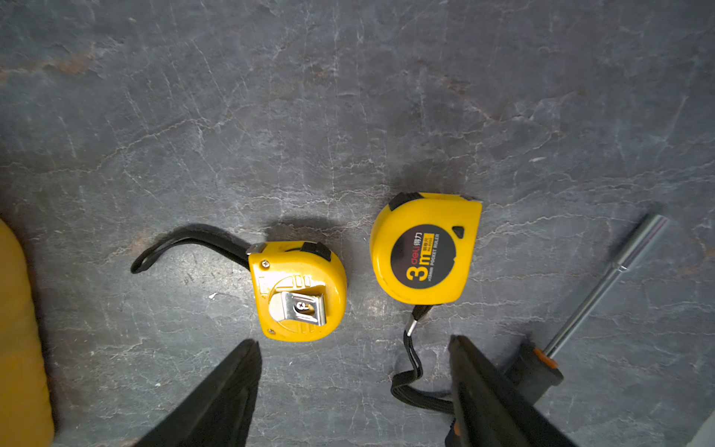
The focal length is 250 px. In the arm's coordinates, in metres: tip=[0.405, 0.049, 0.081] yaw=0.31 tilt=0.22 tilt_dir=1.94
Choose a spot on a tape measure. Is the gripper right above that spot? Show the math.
Tape measure: pixel (423, 236)
Spot straight below the gripper: (355, 270)
Error right in the image ≈ 0.035 m
Error up in the image ≈ 0.032 m
Image right, in the arm's axes = (cos(yaw), sin(yaw)) = (cos(0.31), sin(0.31)) = (0.952, 0.305)
Image up, in the arm's axes = (-sin(yaw), cos(yaw)) = (-0.305, 0.952)
Move = error right × image right + error up × image up = 0.035 × (0.952, 0.305) + 0.032 × (-0.305, 0.952) = (0.024, 0.041) m
New position = tip + move = (0.405, 0.049) + (0.024, 0.041) = (0.429, 0.090) m
Length of the move = √(0.024² + 0.041²) = 0.048 m
Lined up (within 0.02 m)? 0.048 ≥ 0.02, so no
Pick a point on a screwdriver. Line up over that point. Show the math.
Screwdriver: pixel (532, 371)
Spot straight below the gripper: (355, 270)
Error right in the image ≈ 0.115 m
Error up in the image ≈ -0.056 m
Image right, in the arm's axes = (cos(yaw), sin(yaw)) = (cos(0.31), sin(0.31)) = (0.952, 0.305)
Image up, in the arm's axes = (-sin(yaw), cos(yaw)) = (-0.305, 0.952)
Move = error right × image right + error up × image up = 0.115 × (0.952, 0.305) + (-0.056) × (-0.305, 0.952) = (0.127, -0.018) m
New position = tip + move = (0.405, 0.049) + (0.127, -0.018) = (0.532, 0.031) m
Length of the move = √(0.127² + (-0.018)²) = 0.128 m
Lined up before the move (within 0.02 m)? 0.128 ≥ 0.02, so no
